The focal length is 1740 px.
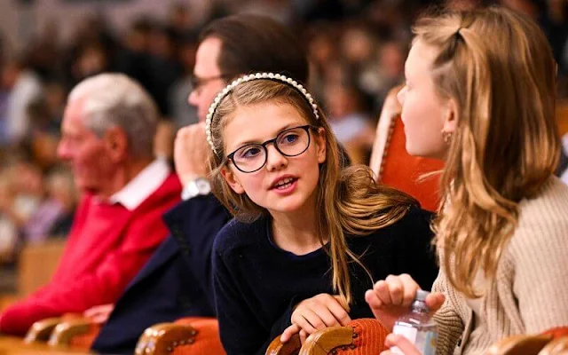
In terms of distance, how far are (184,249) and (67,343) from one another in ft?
1.69

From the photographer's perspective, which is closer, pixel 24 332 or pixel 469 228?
pixel 469 228

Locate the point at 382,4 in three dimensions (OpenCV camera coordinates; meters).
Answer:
(0.69, -1.20, 12.07)

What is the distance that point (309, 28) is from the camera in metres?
12.6

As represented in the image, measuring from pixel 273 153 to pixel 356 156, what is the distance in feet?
12.6

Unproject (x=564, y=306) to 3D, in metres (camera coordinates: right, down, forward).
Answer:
(0.42, 0.19, 2.62)

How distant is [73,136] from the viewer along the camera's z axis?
551 centimetres

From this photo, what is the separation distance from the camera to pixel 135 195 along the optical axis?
17.7ft

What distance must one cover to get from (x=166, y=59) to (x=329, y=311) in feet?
35.2

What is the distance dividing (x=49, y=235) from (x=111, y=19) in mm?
6915

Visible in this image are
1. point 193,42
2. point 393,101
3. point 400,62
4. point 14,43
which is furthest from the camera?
point 14,43

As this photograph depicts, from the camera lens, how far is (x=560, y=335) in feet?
8.35

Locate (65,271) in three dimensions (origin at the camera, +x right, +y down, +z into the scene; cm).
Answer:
(-70, 30, 559)

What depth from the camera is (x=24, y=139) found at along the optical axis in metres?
13.4

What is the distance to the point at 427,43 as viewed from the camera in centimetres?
291

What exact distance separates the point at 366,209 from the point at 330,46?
27.5 feet

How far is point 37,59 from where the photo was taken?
51.8 ft

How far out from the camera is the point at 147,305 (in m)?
4.75

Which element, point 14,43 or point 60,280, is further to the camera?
point 14,43

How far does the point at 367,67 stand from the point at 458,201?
807cm

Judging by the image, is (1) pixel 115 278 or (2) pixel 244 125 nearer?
(2) pixel 244 125

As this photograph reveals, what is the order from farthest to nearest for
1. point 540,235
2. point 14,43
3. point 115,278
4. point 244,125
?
point 14,43 > point 115,278 > point 244,125 > point 540,235

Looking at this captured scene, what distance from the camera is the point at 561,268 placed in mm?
2613
